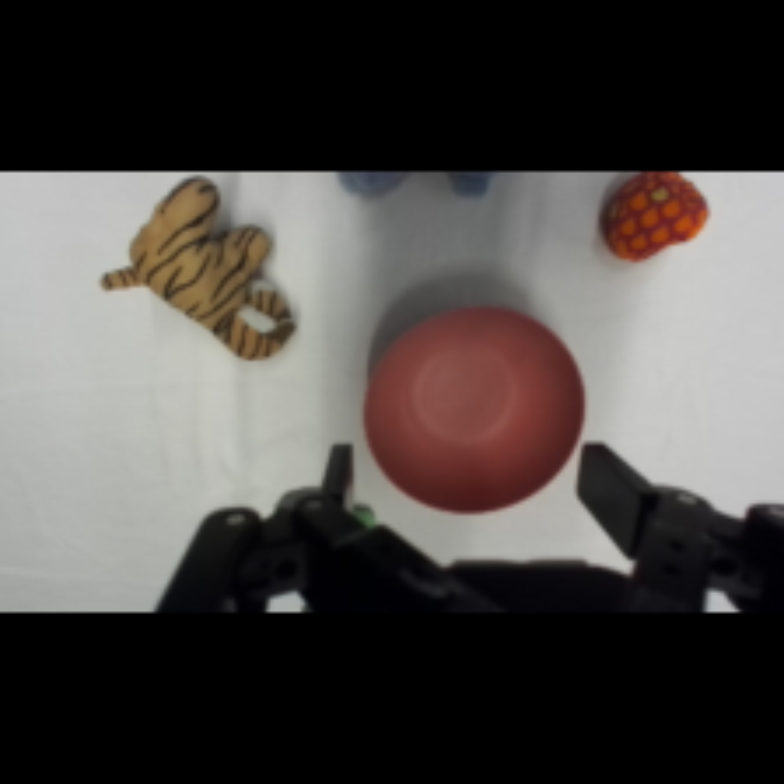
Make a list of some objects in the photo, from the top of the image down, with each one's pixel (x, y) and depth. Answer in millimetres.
orange patterned plush toy: [656, 211]; 299 mm
tiger plush toy: [180, 253]; 293 mm
red bowl: [474, 411]; 390 mm

